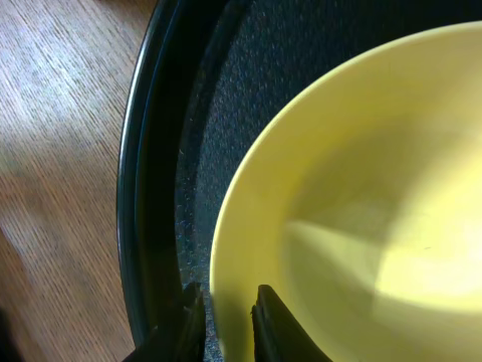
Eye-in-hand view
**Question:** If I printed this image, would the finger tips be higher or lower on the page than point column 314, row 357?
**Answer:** higher

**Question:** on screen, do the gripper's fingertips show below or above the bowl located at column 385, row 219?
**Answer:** below

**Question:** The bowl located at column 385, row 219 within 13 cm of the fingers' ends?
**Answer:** yes

